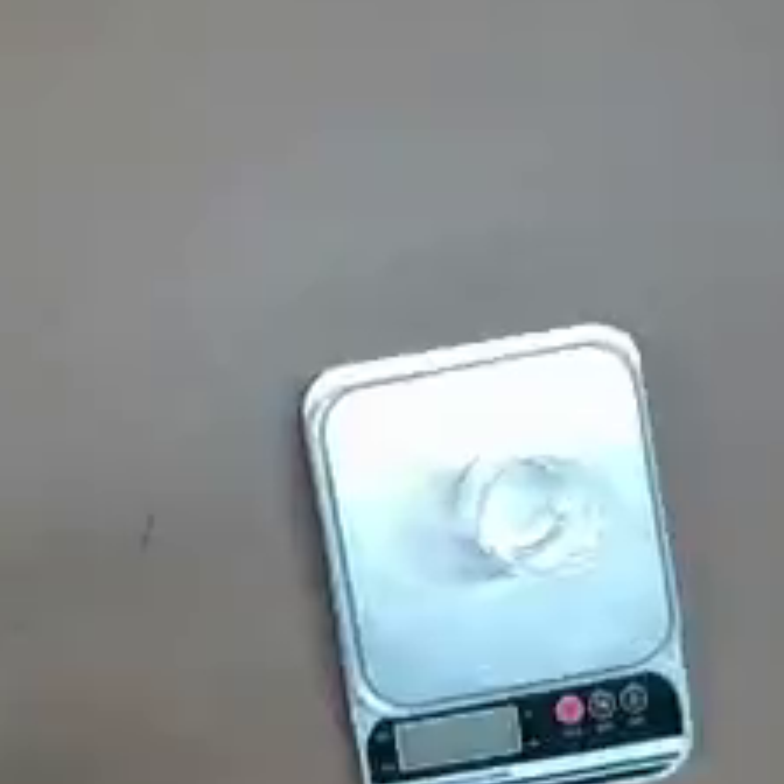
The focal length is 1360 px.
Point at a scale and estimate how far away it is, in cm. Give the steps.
Pixel: (498, 551)
Edges: (335, 600), (667, 547)
Size in the image = √((667 - 335)² + (600 - 547)²) = 336 px
Real size ≈ 14.2 cm
Distance from the camera = focal length · real size / size in the image = 1360 · 14.2 / 336 = 57.5 cm
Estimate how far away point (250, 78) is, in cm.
59.1
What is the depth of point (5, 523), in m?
0.607
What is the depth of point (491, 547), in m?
0.572
